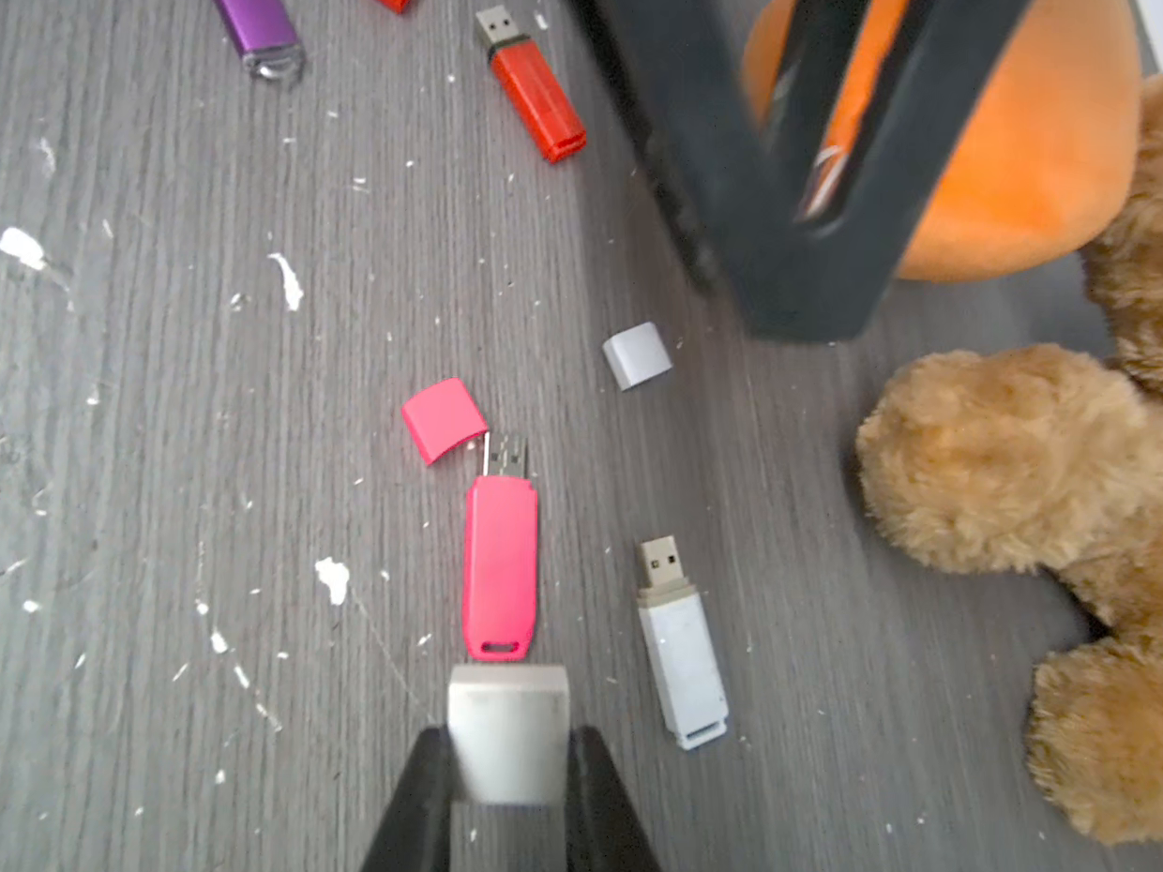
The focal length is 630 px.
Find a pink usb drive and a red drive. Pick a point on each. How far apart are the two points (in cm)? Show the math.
Pink usb drive: pixel (501, 570), depth: about 16.4 cm
Red drive: pixel (537, 93), depth: about 21.2 cm
Gap in the image plane: about 13.8 cm
Depth gap = 21.2 - 16.4 = 4.8 cm
Total distance = sqrt(gap in the image plane^2 + depth gap^2) = sqrt(13.8^2 + 4.8^2) = 14.6 cm
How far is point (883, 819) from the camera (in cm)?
19.8
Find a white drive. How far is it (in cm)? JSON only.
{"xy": [681, 647], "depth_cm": 17.9}
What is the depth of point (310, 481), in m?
0.162
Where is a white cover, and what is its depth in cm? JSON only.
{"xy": [636, 354], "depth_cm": 20.0}
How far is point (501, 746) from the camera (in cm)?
9.0
